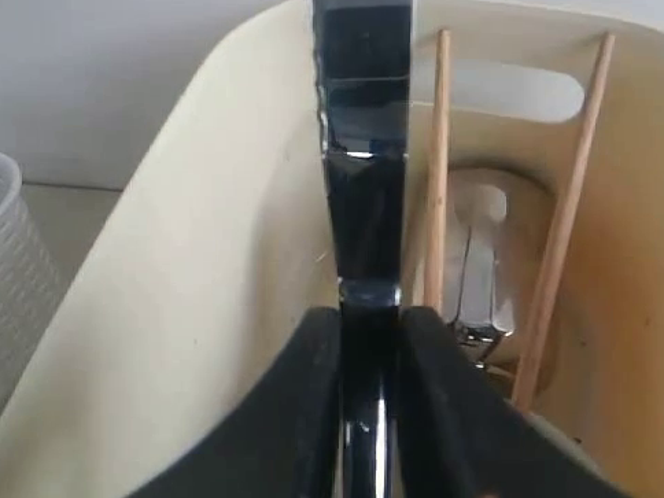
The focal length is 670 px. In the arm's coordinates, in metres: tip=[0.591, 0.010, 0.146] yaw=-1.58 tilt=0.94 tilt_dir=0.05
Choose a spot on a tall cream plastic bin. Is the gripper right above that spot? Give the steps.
Tall cream plastic bin: at (191, 238)
Where the gripper would land: (375, 359)
Error right in the picture ≈ -0.064 m
Error up in the picture ≈ 0.065 m
Picture right, in the arm's axes = (cos(yaw), sin(yaw)) = (cos(-1.58), sin(-1.58)) = (-0.009, -1.000)
Picture up, in the arm's axes = (-sin(yaw), cos(yaw)) = (1.000, -0.009)
Move = error right × picture right + error up × picture up = -0.064 × (-0.009, -1.000) + 0.065 × (1.000, -0.009) = (0.066, 0.063) m
Goal = tip + move = (0.591, 0.010) + (0.066, 0.063) = (0.657, 0.073) m
Distance to move = √(0.066² + 0.063²) = 0.091 m
Lined up (within 0.02 m)? 0.091 ≥ 0.02, so no
